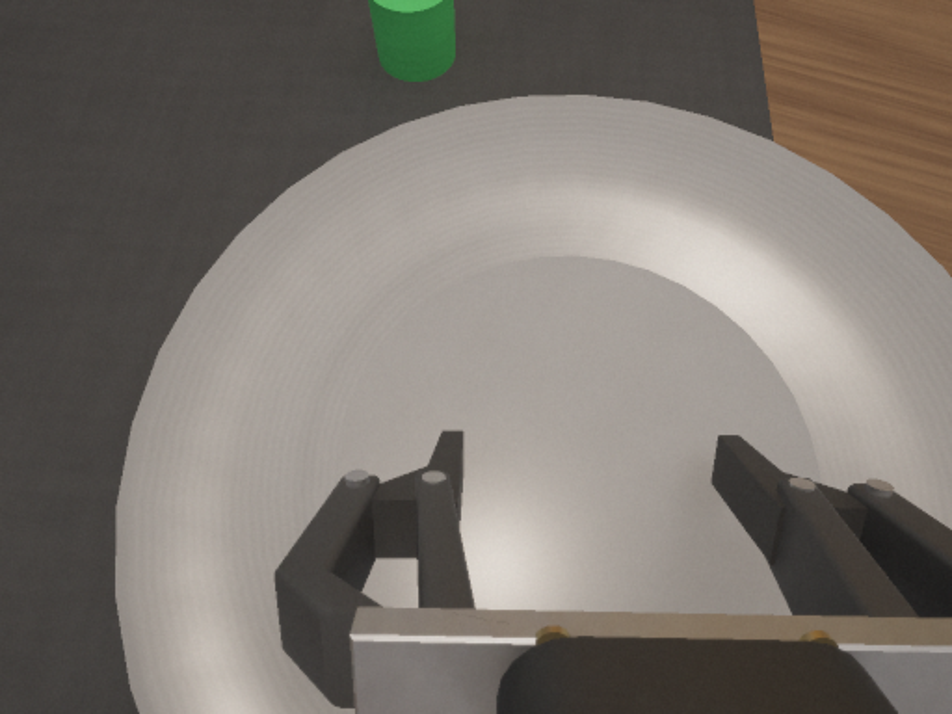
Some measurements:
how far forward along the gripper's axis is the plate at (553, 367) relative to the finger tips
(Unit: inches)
0.8 inches
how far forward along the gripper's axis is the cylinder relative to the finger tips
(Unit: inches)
3.1 inches
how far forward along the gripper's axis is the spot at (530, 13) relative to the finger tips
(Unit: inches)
4.5 inches
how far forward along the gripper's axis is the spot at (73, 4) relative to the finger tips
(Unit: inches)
4.5 inches
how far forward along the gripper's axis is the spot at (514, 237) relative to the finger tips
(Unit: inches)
1.8 inches
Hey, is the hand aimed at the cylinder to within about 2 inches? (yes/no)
No
